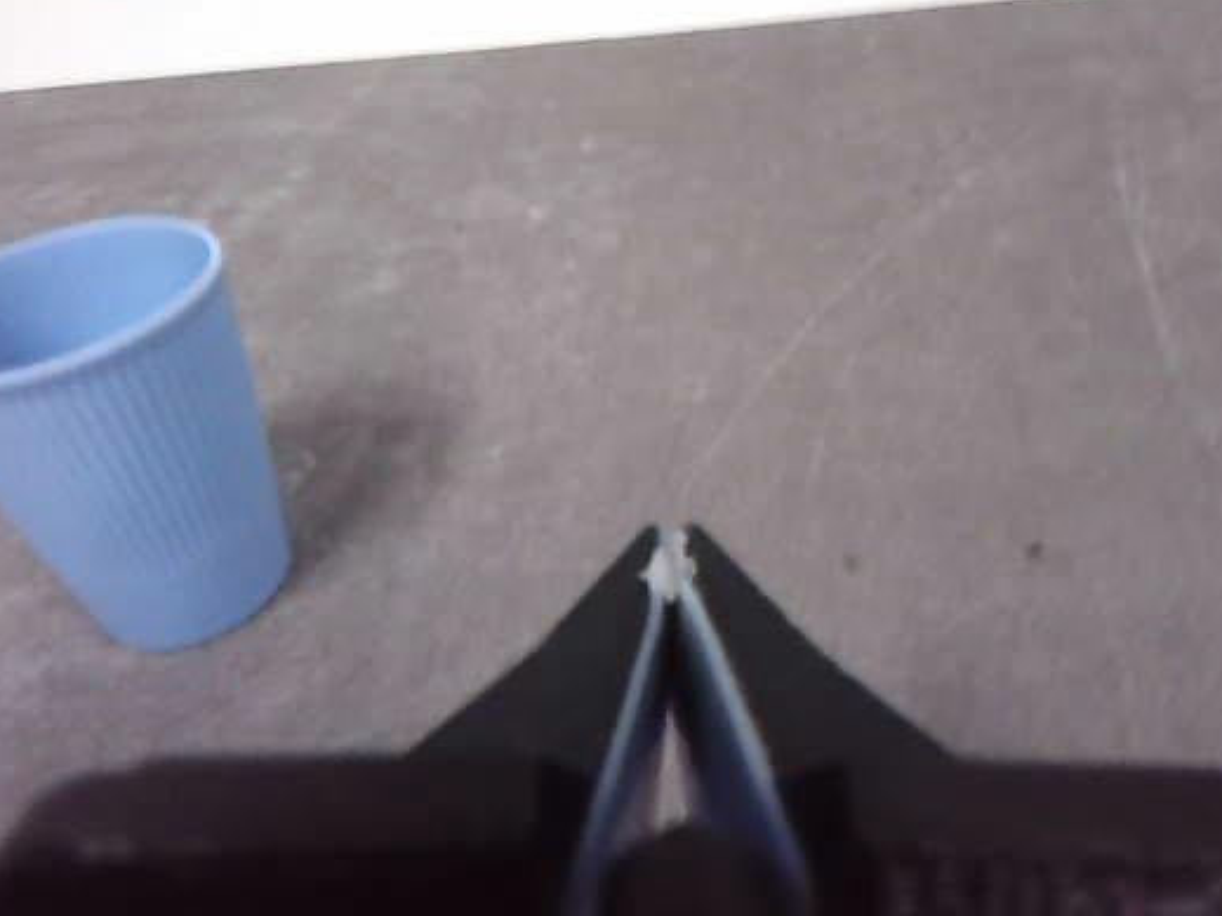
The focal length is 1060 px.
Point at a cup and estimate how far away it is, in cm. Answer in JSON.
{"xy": [109, 429], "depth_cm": 25.8}
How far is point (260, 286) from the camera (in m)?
0.487
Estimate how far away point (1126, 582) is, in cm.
28.8
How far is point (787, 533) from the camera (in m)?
0.319
